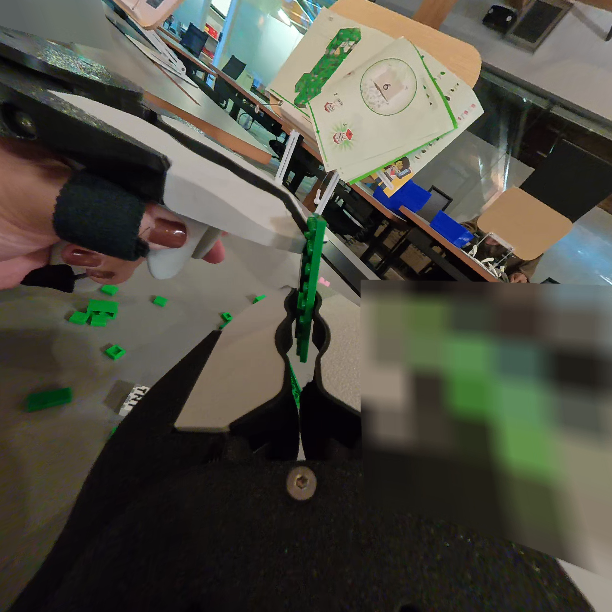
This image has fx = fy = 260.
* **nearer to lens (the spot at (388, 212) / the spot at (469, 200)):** the spot at (388, 212)
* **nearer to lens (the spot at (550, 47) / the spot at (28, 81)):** the spot at (28, 81)
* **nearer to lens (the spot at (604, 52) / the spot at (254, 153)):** the spot at (254, 153)
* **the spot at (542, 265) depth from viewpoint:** 9.6 feet
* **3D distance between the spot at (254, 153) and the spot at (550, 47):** 12.9 feet
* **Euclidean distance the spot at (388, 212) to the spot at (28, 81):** 5.7 feet
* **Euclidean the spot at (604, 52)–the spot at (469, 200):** 5.0 feet
